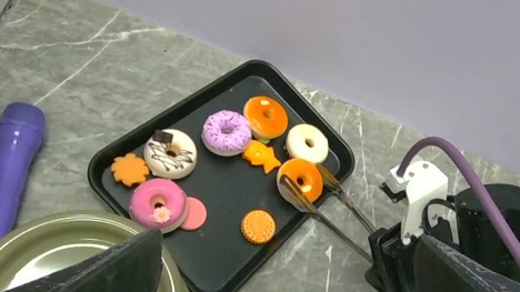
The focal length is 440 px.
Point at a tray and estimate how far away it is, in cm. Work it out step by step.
Pixel: (215, 259)
Endpoints: (168, 110), (286, 238)
Apparent size = √((286 − 168)² + (238 − 110)²) = 174 px
Physical size ≈ 24.0 cm
Depth = focal length × physical size ÷ apparent size = 440 × 24.0 ÷ 174 = 60.7 cm
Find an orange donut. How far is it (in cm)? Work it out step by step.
Pixel: (267, 116)
Endpoints: (256, 96), (277, 137)
Apparent size = √((277 − 256)² + (137 − 96)²) = 46 px
Physical size ≈ 6.9 cm
Depth = focal length × physical size ÷ apparent size = 440 × 6.9 ÷ 46 = 66.0 cm
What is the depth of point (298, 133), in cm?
66.5
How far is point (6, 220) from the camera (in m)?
0.457
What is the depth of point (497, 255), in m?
0.343
